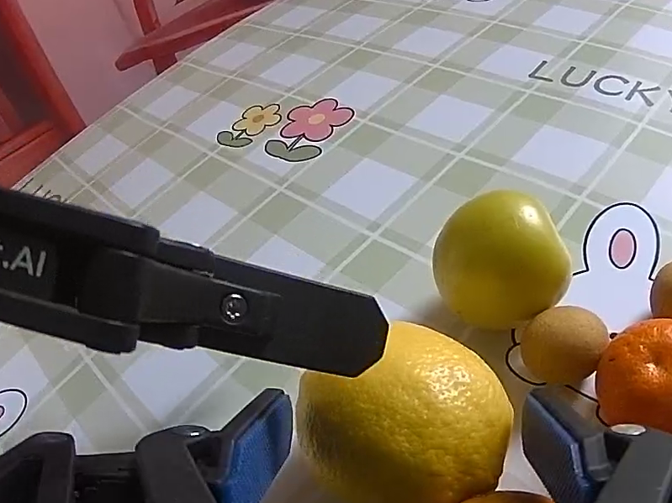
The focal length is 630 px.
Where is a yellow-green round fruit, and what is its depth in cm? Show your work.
Pixel: (501, 258)
Edge pixels: (467, 202), (529, 322)
Size in pixels = √((529 − 467)² + (322 − 202)²) = 135 px
Actual size ≈ 4.5 cm
Depth = focal length × actual size / size in pixels = 630 × 4.5 / 135 = 21.0 cm
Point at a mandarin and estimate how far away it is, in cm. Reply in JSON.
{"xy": [656, 374], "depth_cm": 16.7}
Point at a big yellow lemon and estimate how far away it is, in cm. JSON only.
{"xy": [406, 423], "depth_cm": 15.1}
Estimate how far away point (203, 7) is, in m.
0.623
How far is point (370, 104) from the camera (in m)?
0.349
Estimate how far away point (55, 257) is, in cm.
8.9
